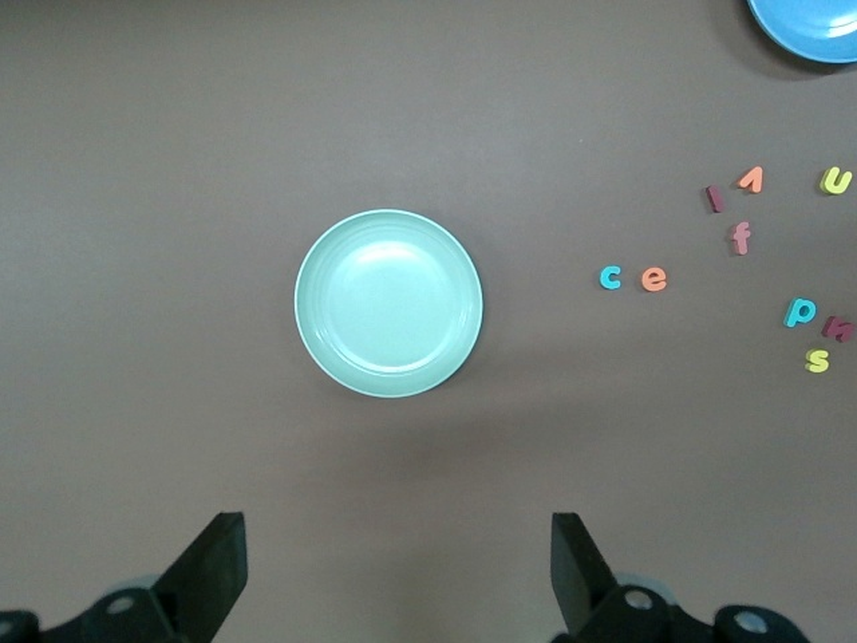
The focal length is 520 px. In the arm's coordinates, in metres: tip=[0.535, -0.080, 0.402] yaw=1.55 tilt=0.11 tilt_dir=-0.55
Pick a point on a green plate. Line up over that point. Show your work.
Green plate: at (390, 303)
Where the gripper would land: (443, 318)
Error right in the picture ≈ -0.056 m
Error up in the picture ≈ 0.017 m
Picture right, in the arm's axes = (cos(yaw), sin(yaw)) = (cos(1.55), sin(1.55)) = (0.021, 1.000)
Picture up, in the arm's axes = (-sin(yaw), cos(yaw)) = (-1.000, 0.021)
Move = error right × picture right + error up × picture up = -0.056 × (0.021, 1.000) + 0.017 × (-1.000, 0.021) = (-0.018, -0.056) m
Target = tip + move = (0.535, -0.080) + (-0.018, -0.056) = (0.517, -0.136) m
Length of the move = √((-0.018)² + (-0.056)²) = 0.059 m
Lined up already (within 0.02 m)? 0.059 ≥ 0.02, so no
